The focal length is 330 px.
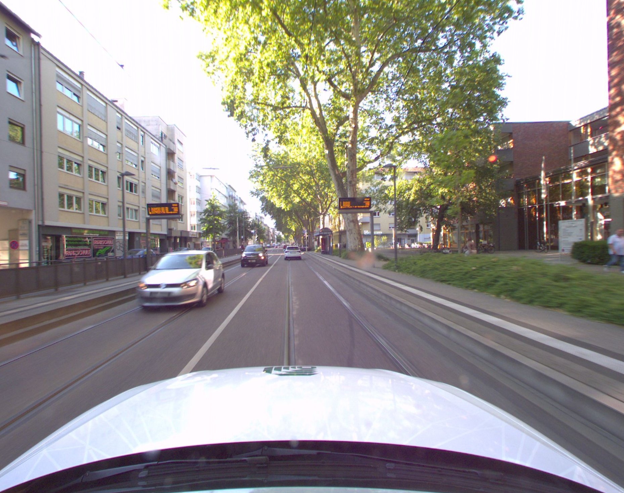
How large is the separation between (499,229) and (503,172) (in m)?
6.73

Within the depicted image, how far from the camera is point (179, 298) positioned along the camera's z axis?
7.92 metres

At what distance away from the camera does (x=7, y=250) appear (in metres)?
19.1

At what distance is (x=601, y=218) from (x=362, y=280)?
76.5ft

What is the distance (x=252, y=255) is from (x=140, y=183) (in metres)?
19.6

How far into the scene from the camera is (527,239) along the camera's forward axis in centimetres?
3468

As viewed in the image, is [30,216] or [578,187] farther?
[578,187]

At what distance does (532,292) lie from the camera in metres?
6.66

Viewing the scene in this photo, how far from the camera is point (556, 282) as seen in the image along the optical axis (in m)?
6.55

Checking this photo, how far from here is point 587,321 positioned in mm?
5099

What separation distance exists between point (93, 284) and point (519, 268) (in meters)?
13.3

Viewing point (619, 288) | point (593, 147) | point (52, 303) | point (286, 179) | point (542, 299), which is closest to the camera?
point (619, 288)

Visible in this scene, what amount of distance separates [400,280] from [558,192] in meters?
34.3

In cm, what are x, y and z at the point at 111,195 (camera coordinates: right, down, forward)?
(-1843, -463, 2826)

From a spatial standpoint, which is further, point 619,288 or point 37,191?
point 37,191

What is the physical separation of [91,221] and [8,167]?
8.21m

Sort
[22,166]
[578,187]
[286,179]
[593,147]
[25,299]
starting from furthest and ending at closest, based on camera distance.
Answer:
[286,179]
[593,147]
[578,187]
[22,166]
[25,299]

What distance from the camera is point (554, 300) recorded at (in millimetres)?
6103

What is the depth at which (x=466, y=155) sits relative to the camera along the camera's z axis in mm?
10474

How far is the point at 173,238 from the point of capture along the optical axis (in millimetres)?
43079

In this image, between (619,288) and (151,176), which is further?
(151,176)

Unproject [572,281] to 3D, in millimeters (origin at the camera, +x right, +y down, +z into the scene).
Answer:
(4672, 614, 6341)

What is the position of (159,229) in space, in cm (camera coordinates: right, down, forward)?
(-1927, -218, 3952)
